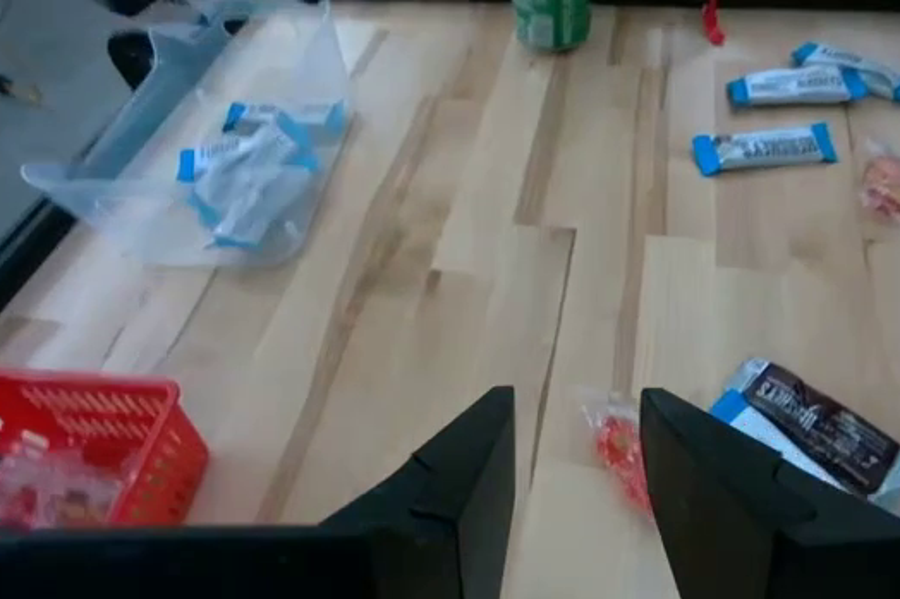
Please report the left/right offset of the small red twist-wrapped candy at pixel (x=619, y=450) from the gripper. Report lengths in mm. right by 34
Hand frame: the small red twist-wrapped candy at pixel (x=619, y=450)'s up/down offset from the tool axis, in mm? down by 102
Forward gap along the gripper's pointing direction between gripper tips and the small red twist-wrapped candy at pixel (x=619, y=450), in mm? 139
